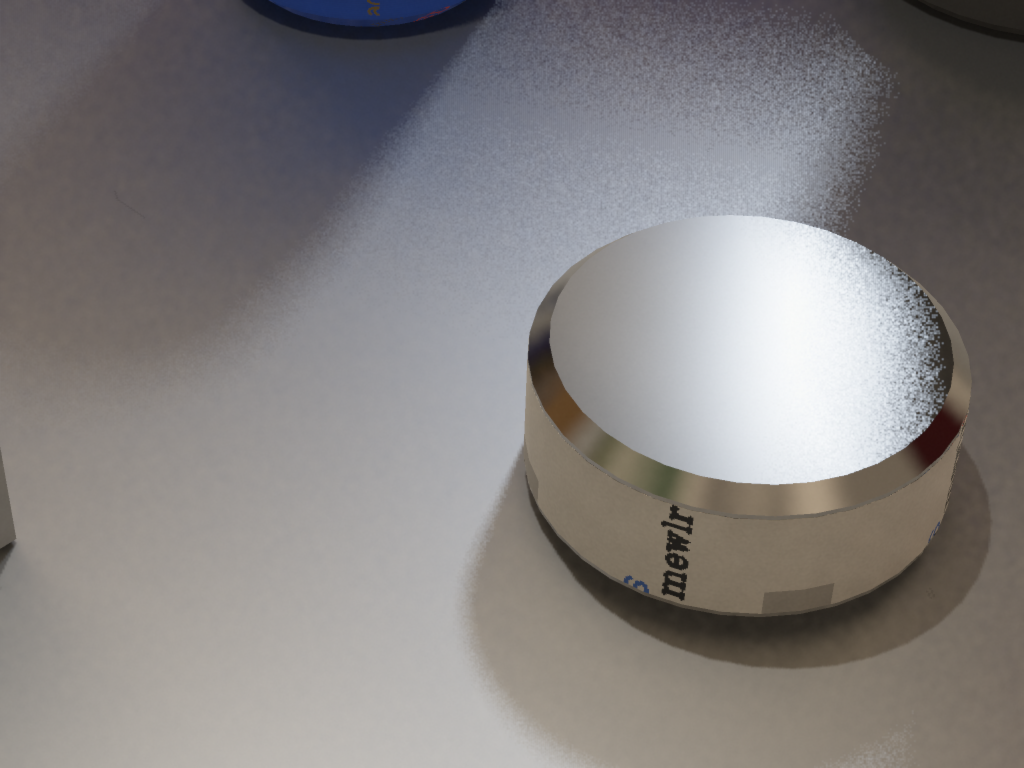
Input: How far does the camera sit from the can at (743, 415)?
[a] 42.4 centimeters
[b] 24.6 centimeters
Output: a
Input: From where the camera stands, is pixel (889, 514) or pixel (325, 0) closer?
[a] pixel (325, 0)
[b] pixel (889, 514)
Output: b
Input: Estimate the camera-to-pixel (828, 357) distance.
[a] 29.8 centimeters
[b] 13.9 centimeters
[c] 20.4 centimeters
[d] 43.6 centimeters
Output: d
